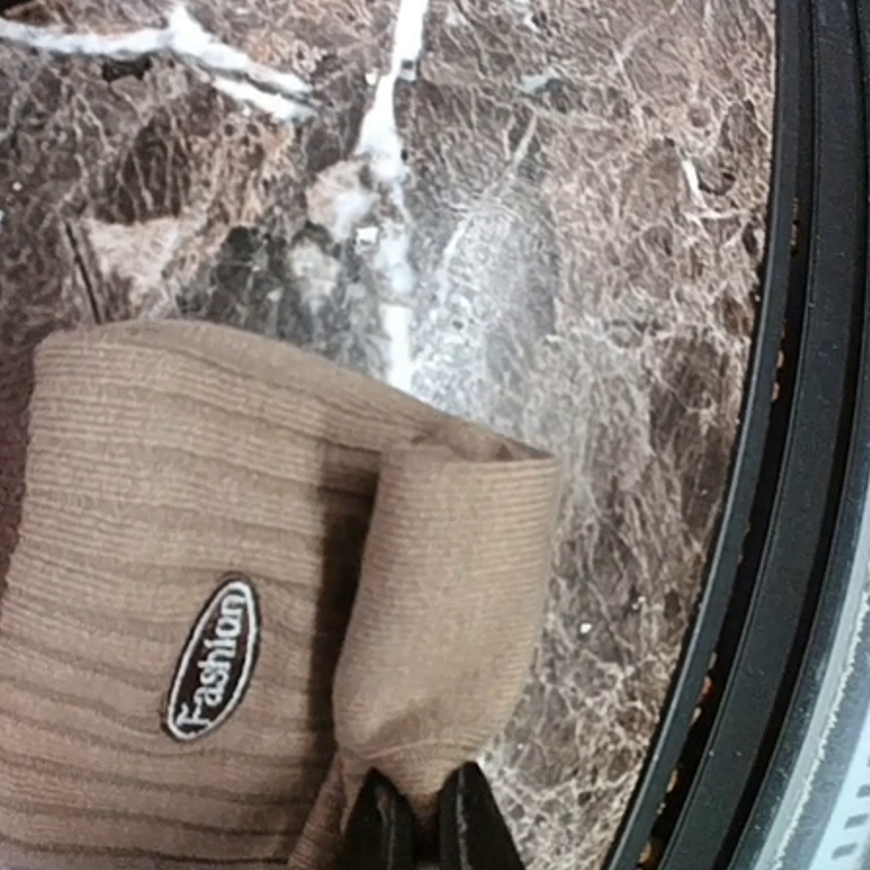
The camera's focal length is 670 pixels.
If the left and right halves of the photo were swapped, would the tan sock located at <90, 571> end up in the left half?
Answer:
No.
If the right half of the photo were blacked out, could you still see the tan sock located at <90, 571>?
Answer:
Yes.
